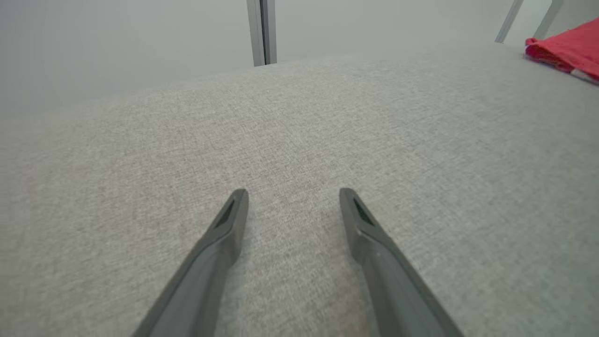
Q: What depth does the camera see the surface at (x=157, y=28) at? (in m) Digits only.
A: 0.42
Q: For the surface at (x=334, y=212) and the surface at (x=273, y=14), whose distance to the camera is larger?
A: surface at (x=273, y=14)
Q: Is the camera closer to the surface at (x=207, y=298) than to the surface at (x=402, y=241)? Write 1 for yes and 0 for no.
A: 1
